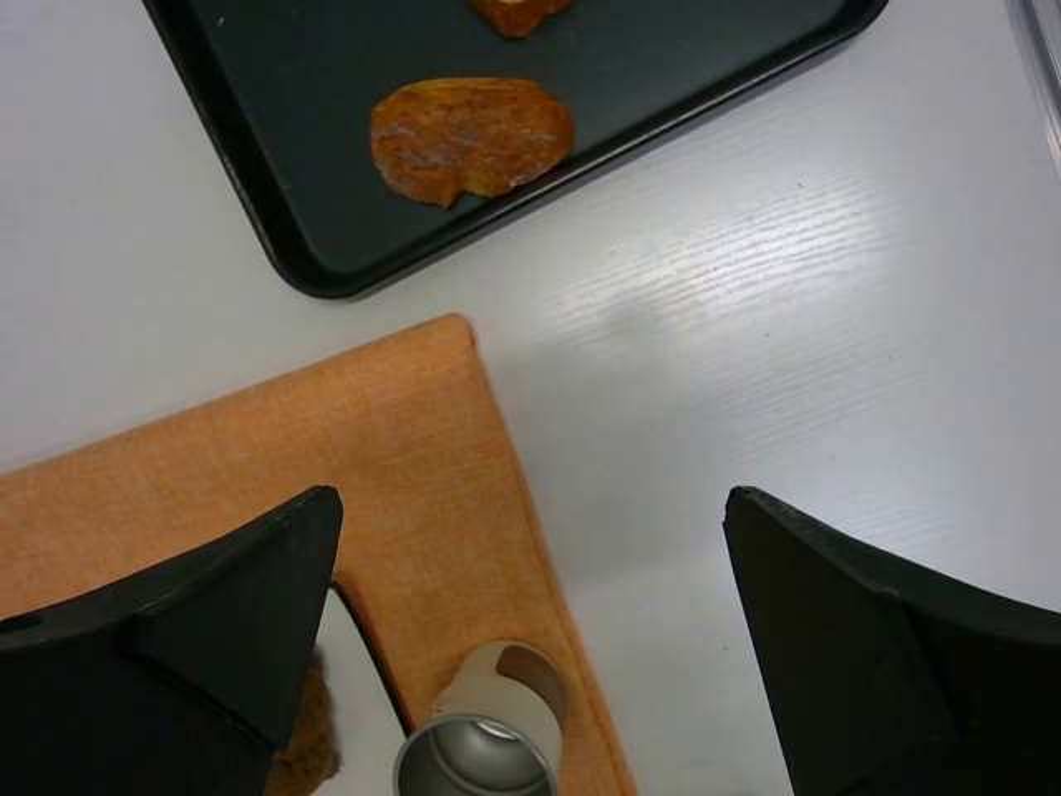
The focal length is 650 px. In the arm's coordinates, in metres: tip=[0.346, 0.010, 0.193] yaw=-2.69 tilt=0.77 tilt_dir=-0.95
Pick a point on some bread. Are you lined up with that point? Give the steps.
Bread: pixel (484, 136)
Where the gripper would land if it went straight down: (596, 407)
Offset right in the image ~ -0.054 m
Offset up in the image ~ 0.137 m
Image right, in the arm's axes = (cos(yaw), sin(yaw)) = (cos(-2.69), sin(-2.69)) = (-0.900, -0.436)
Image up, in the arm's axes = (-sin(yaw), cos(yaw)) = (0.436, -0.900)
Move = offset right * image right + offset up * image up = -0.054 * (-0.900, -0.436) + 0.137 * (0.436, -0.900) = (0.108, -0.100) m
Goal = tip + move = (0.346, 0.010) + (0.108, -0.100) = (0.454, -0.090) m
Distance to move = sqrt(0.108**2 + (-0.100)**2) = 0.147 m
Lined up (within 0.02 m)? 0.147 >= 0.02, so no
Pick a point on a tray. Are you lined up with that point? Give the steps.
Tray: pixel (285, 75)
Where the gripper would land if it went straight down: (596, 407)
Offset right in the image ~ -0.169 m
Offset up in the image ~ 0.182 m
Image right, in the arm's axes = (cos(yaw), sin(yaw)) = (cos(-2.69), sin(-2.69)) = (-0.900, -0.436)
Image up, in the arm's axes = (-sin(yaw), cos(yaw)) = (0.436, -0.900)
Move = offset right * image right + offset up * image up = -0.169 * (-0.900, -0.436) + 0.182 * (0.436, -0.900) = (0.231, -0.090) m
Goal = tip + move = (0.346, 0.010) + (0.231, -0.090) = (0.577, -0.080) m
Distance to move = sqrt(0.231**2 + (-0.090)**2) = 0.248 m
Lined up (within 0.02 m)? 0.248 >= 0.02, so no
